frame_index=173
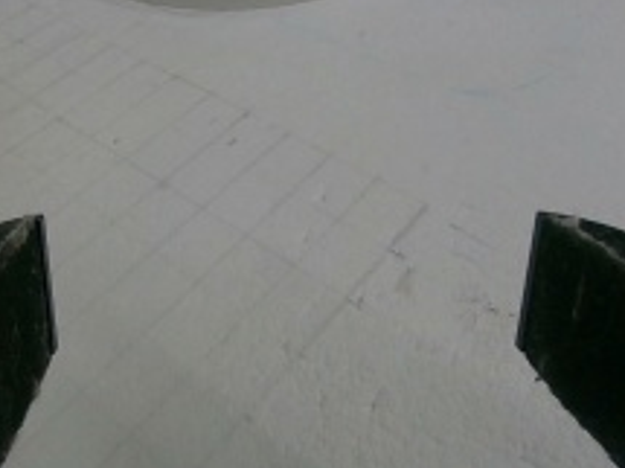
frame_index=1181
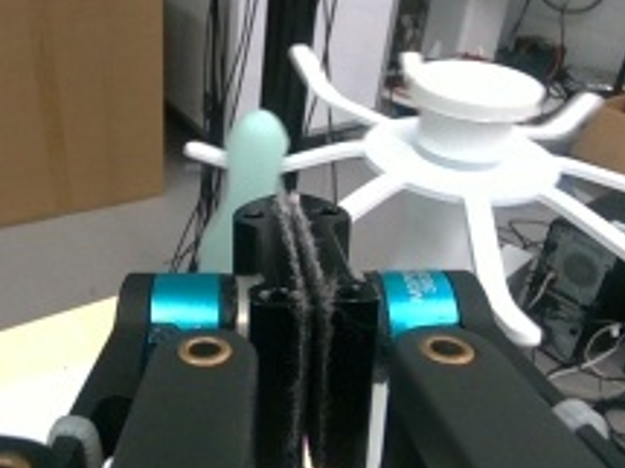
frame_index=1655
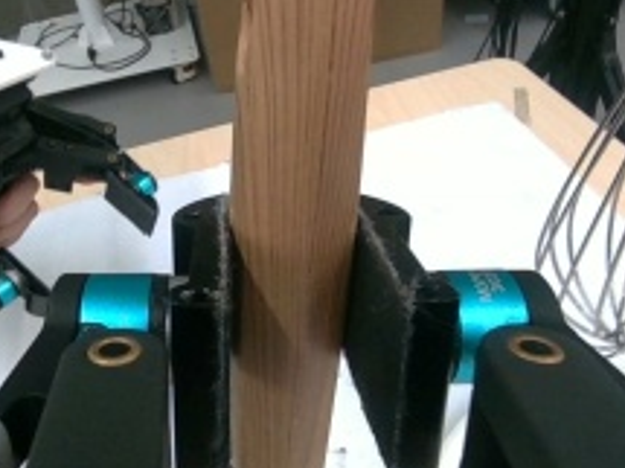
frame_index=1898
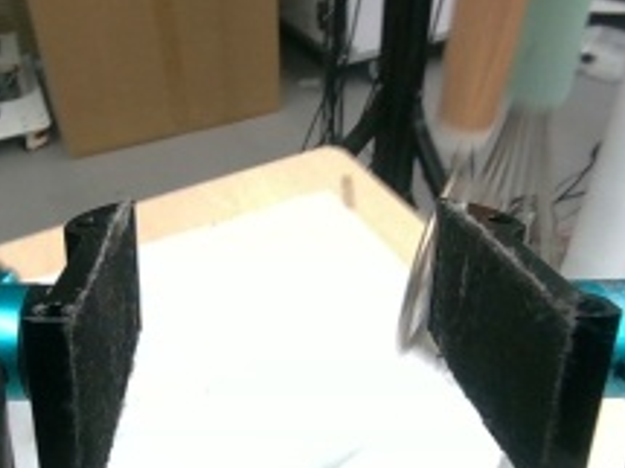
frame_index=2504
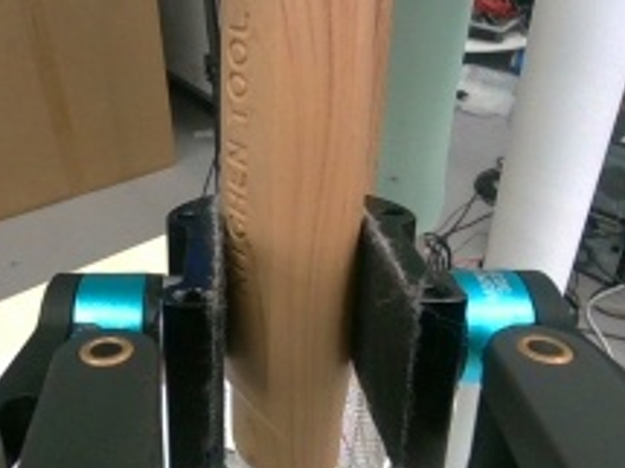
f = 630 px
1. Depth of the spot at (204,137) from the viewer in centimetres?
223.5 cm
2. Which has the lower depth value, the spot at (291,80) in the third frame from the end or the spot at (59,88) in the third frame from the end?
the spot at (291,80) in the third frame from the end
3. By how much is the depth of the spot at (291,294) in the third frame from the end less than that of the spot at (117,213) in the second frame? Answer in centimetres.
190.1 cm
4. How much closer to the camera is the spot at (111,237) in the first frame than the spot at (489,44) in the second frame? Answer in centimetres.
275.4 cm
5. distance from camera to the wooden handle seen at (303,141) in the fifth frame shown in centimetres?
8.5 cm
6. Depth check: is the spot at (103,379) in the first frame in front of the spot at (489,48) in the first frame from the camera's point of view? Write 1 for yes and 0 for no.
1
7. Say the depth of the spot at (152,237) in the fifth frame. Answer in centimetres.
175.0 cm
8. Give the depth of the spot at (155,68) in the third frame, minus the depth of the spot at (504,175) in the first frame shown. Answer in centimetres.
174.8 cm
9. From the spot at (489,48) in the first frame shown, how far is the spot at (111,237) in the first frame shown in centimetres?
17.7 cm
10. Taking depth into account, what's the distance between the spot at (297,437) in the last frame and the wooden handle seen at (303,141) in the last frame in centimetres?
4.9 cm
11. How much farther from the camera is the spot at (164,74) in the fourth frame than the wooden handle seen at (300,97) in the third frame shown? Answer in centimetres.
181.2 cm
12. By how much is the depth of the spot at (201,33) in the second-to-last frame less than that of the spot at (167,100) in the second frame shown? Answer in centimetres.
57.8 cm
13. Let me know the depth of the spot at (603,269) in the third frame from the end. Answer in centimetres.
45.4 cm
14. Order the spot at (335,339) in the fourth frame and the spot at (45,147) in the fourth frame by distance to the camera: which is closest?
the spot at (335,339) in the fourth frame
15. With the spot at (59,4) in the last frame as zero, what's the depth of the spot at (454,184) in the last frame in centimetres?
39.6 cm
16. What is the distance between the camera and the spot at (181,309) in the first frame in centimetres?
18.7 cm
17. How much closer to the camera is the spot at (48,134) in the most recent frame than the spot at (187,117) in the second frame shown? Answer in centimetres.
59.4 cm
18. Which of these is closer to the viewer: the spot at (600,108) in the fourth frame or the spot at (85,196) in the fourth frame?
the spot at (85,196) in the fourth frame
